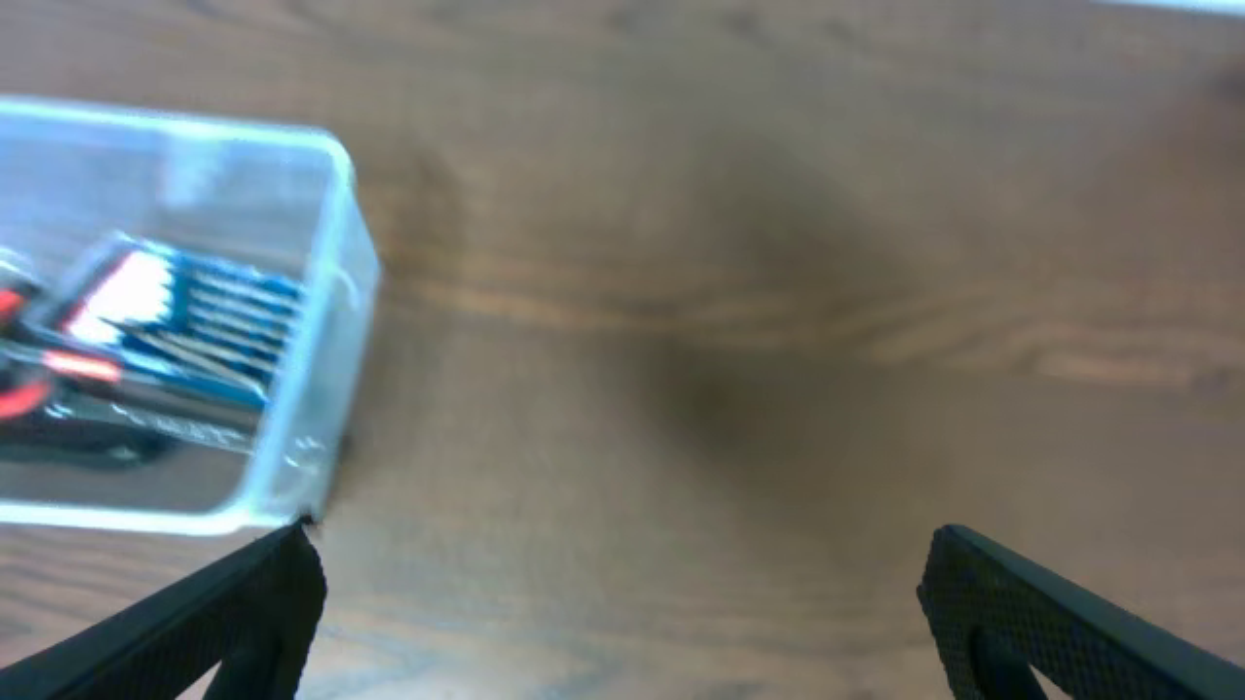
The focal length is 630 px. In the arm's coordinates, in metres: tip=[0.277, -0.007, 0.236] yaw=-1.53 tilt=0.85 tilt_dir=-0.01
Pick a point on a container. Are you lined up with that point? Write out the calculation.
Container: at (191, 265)
Where the gripper would land if lowered straight down: (589, 614)
Offset right in the picture ≈ -0.236 m
Offset up in the picture ≈ 0.181 m
Picture right, in the arm's axes = (cos(yaw), sin(yaw)) = (cos(-1.53), sin(-1.53)) = (0.041, -0.999)
Picture up, in the arm's axes = (-sin(yaw), cos(yaw)) = (0.999, 0.041)
Move = offset right · picture right + offset up · picture up = -0.236 · (0.041, -0.999) + 0.181 · (0.999, 0.041) = (0.171, 0.243) m
Goal = tip + move = (0.277, -0.007) + (0.171, 0.243) = (0.448, 0.236) m
Length of the move = √(0.171² + 0.243²) = 0.297 m
Lined up (within 0.02 m)? 0.297 ≥ 0.02, so no
